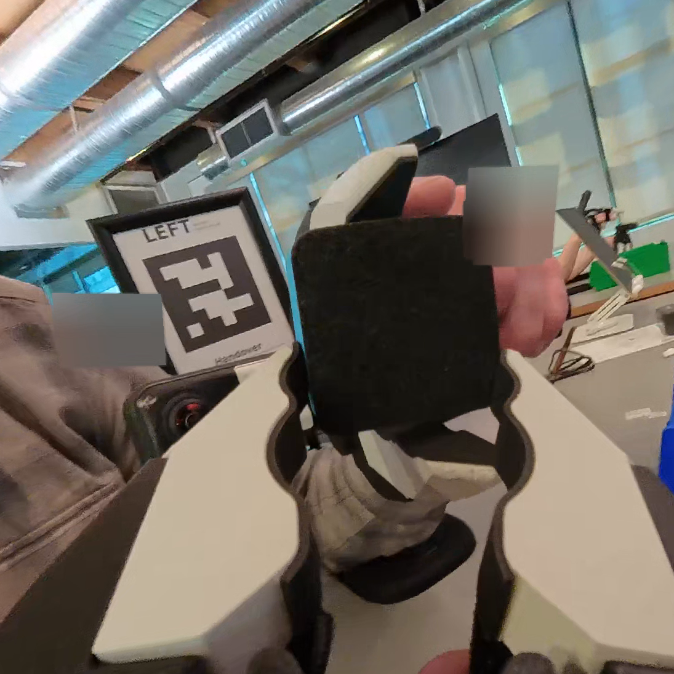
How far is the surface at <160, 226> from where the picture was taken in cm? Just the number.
82.4

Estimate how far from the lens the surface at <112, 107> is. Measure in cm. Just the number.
427.4

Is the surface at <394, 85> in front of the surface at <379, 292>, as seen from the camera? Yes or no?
No

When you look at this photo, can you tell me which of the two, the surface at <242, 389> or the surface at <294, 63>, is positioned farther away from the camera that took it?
surface at <294, 63>

